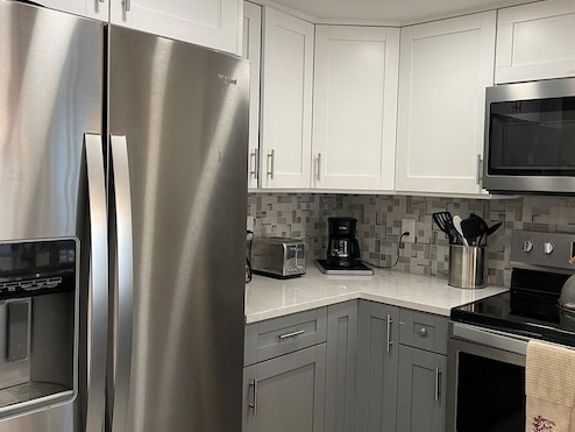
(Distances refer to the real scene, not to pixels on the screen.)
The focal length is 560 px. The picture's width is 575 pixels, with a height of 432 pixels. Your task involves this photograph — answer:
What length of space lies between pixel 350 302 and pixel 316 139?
778 millimetres

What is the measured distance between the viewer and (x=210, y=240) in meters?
1.63

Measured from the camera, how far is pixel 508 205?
8.52 ft

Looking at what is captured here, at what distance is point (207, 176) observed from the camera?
160cm

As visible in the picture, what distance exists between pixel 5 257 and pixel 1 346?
0.21m

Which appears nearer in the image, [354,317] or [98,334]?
[98,334]

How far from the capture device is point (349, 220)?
2853mm

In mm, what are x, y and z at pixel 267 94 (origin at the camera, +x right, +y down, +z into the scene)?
(-87, -518, 2390)

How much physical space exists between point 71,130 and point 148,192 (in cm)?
26

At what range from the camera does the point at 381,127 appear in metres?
2.65

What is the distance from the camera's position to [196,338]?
1.62 metres

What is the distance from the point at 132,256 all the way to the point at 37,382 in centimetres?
35

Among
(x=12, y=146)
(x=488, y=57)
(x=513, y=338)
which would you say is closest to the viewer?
(x=12, y=146)

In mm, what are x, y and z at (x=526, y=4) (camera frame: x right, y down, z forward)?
(966, -855, 2227)

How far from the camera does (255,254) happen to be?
2.72 metres

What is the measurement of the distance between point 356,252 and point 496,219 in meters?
0.70

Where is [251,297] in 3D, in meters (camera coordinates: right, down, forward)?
(-0.14, 0.32, 2.22)

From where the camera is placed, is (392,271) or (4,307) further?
(392,271)

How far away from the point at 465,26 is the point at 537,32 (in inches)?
12.4

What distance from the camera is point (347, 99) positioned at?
2.65m

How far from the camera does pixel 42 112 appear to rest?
4.00 feet

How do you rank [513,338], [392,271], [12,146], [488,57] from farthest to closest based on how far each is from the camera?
[392,271]
[488,57]
[513,338]
[12,146]

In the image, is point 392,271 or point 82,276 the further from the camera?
point 392,271
